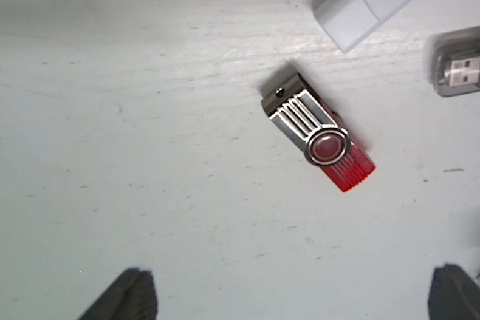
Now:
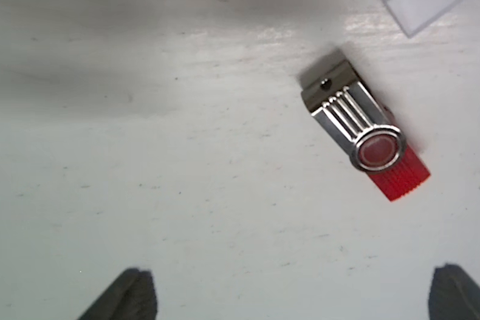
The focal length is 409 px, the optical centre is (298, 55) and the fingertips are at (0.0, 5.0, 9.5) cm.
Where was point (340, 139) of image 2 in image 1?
[294, 138]
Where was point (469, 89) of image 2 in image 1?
[403, 94]
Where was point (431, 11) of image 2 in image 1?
[359, 32]
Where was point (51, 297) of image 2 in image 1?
[52, 292]
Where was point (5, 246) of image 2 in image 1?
[13, 243]
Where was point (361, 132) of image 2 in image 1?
[311, 132]
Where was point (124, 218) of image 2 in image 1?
[116, 215]
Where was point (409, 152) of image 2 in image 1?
[357, 149]
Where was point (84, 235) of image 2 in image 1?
[82, 231]
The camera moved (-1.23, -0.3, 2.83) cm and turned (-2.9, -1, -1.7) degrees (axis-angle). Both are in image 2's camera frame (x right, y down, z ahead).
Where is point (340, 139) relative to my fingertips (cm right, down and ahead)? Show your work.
Same point in image 1: (294, 138)
Lens distortion: small
Corrected for the turn = (294, 138) rotated by (2.9, 1, 1.7) degrees = (299, 117)
Disparity in x = 299 − 340 = -41 px
Pixels from centre = 299 − 298 = 1 px
Depth = (focal length × move right − pixels from centre × move ahead) ÷ disparity = (409 × (-1.23) − 1 × 2.83) ÷ (-41) = (-503.07 − 2.83) ÷ (-41) = -505.9 ÷ (-41) = 12.3 cm
Right of the camera = (x − centre x) × depth ÷ focal length = (340 − 298) × 12.3 ÷ 409 = 1.3 cm
Down from the camera = (y − centre y) × depth ÷ focal length = (139 − 55) × 12.3 ÷ 409 = 2.5 cm
From the fingertips = (right, down, depth) − fingertips = (1.3, 2.5, 12.3) − (0.0, 5.0, 9.5) = (1.3, -2.5, 2.8) cm
Would closing now pinch that exact spot? no
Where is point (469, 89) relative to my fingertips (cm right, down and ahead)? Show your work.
Same point in image 1: (403, 94)
Lens distortion: small
Corrected for the turn = (403, 94) rotated by (2.9, 1, 1.7) degrees = (409, 77)
Disparity in x = 409 − 469 = -60 px
Pixels from centre = 409 − 298 = 111 px
Depth = (focal length × move right − pixels from centre × move ahead) ÷ disparity = (409 × (-1.23) − 111 × 2.83) ÷ (-60) = (-503.07 − 314.13) ÷ (-60) = -817.2 ÷ (-60) = 13.6 cm
Right of the camera = (x − centre x) × depth ÷ focal length = (469 − 298) × 13.6 ÷ 409 = 5.7 cm
Down from the camera = (y − centre y) × depth ÷ focal length = (89 − 55) × 13.6 ÷ 409 = 1.1 cm
From the fingertips = (right, down, depth) − fingertips = (5.7, 1.1, 13.6) − (0.0, 5.0, 9.5) = (5.7, -3.9, 4.1) cm
Would closing now pinch that exact spot? no
